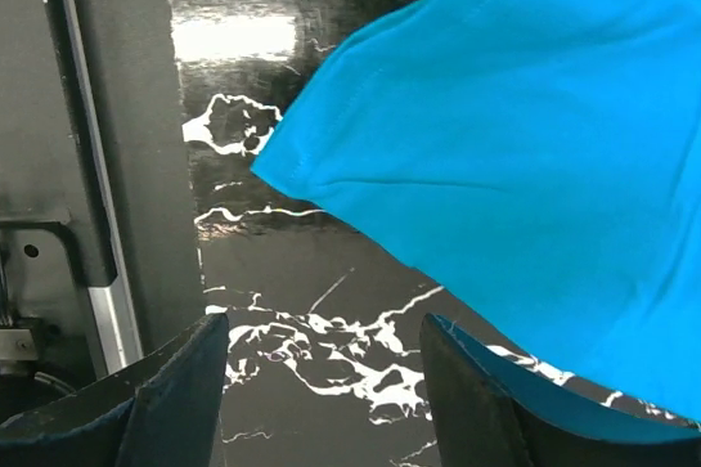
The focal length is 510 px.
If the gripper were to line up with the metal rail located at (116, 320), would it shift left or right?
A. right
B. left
B.
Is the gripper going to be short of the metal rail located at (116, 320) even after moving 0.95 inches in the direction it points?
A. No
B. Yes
B.
